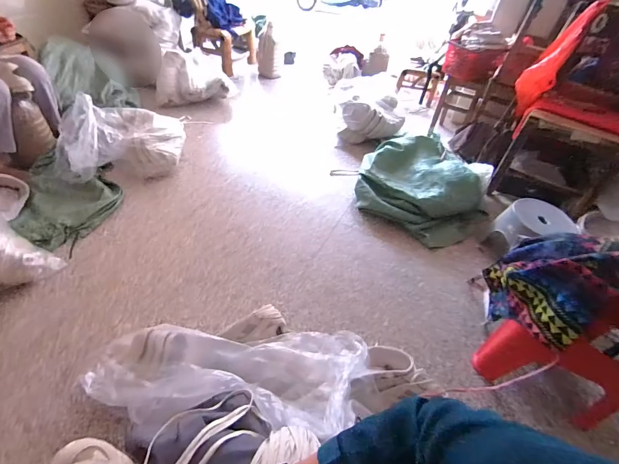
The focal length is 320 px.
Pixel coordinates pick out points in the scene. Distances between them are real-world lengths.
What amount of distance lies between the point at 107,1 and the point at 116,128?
3.443 ft

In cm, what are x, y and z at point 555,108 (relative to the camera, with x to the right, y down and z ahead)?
(148.8, -74.6, 194.5)

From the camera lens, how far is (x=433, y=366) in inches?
40.95

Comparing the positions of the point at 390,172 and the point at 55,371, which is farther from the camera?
the point at 390,172

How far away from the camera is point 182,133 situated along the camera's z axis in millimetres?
1639

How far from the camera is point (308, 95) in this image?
8.119 feet

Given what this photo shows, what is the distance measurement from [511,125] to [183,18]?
2350 millimetres

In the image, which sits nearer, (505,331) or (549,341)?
(549,341)

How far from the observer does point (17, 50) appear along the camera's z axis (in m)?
1.600

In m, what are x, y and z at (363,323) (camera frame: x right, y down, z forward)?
(0.186, 0.318, 1.115)

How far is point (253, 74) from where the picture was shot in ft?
8.561

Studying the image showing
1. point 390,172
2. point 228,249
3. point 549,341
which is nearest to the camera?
point 549,341

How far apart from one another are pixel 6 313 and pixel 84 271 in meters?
0.237

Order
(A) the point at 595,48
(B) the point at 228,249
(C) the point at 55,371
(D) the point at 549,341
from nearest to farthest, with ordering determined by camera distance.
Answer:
(D) the point at 549,341
(C) the point at 55,371
(B) the point at 228,249
(A) the point at 595,48

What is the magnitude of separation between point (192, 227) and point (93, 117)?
0.683 m

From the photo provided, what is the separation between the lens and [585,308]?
0.724 metres

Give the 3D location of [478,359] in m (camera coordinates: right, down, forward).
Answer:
(0.530, 0.398, 1.008)

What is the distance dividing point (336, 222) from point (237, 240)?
1.485 feet

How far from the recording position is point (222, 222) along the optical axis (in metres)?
1.391

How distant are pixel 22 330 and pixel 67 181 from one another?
2.266 ft

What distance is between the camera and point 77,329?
101.4cm

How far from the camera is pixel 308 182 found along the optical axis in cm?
166.4
